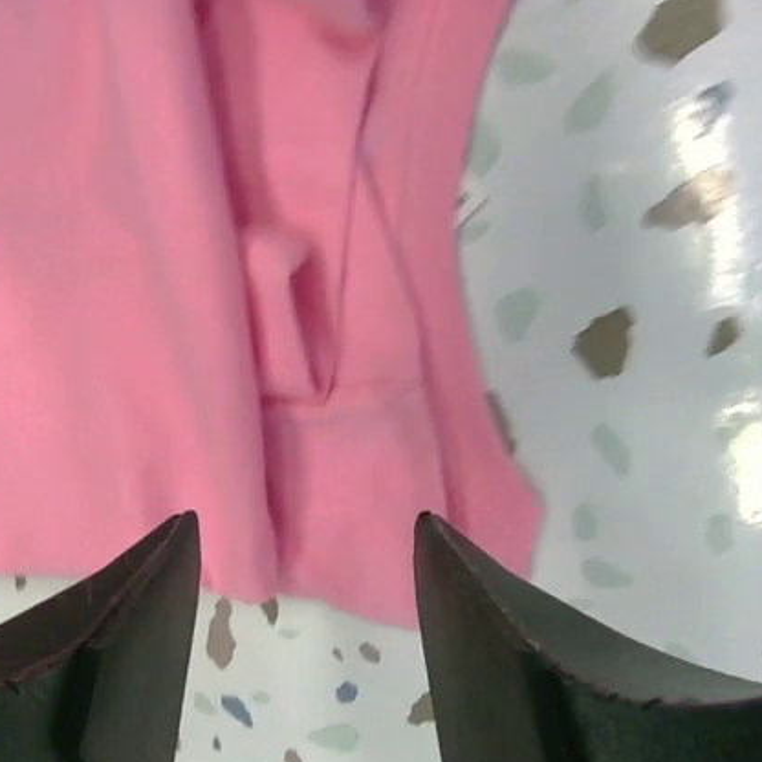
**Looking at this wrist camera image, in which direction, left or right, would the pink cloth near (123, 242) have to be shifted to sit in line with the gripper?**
right

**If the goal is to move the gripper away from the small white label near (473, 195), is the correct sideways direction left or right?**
left

